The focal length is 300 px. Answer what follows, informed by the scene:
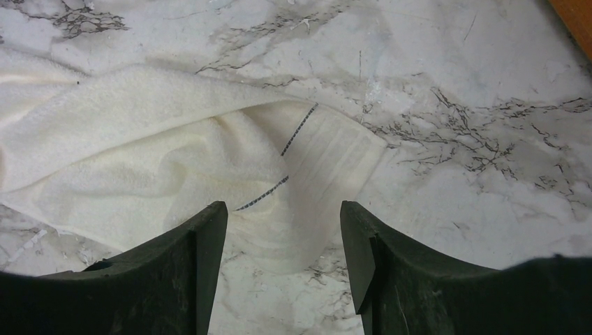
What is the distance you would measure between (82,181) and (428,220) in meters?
0.312

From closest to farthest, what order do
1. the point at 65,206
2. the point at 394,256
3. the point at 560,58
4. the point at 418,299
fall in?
the point at 418,299, the point at 394,256, the point at 560,58, the point at 65,206

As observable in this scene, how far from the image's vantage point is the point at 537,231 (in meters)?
0.242

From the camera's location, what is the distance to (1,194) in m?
0.300

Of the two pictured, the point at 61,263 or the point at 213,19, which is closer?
the point at 213,19

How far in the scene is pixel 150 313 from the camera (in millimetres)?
71

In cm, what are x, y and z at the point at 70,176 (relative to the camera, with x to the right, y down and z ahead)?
(-21.5, 0.7, 28.3)

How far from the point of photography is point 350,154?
0.812 ft

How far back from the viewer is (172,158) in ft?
0.802

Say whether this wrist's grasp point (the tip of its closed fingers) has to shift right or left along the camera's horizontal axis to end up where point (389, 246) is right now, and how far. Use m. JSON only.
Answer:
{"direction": "right", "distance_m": 0.033}

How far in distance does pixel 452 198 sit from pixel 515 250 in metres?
0.069

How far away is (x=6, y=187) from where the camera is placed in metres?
0.298

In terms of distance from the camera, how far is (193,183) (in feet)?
0.789

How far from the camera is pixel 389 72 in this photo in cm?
23.4

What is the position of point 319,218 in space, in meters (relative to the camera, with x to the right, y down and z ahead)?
(0.018, 0.042, 0.262)

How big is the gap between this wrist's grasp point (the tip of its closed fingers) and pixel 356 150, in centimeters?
11.6

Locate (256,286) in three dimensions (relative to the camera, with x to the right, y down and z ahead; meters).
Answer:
(-0.039, 0.110, 0.283)

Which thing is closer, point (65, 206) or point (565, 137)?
point (565, 137)

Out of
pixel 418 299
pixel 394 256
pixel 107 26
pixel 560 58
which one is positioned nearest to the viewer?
pixel 418 299

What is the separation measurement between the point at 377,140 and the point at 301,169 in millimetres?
67

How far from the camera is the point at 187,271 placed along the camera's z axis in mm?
94

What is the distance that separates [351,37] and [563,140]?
17.9 centimetres

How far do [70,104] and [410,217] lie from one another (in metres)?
0.300

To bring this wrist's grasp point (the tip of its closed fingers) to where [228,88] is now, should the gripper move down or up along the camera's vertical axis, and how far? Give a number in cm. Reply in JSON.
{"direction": "up", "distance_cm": 8.0}

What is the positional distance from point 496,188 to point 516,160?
2.6 cm

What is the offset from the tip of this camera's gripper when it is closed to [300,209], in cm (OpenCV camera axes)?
(0.9, 1.6, 11.1)

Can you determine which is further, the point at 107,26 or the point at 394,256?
the point at 107,26
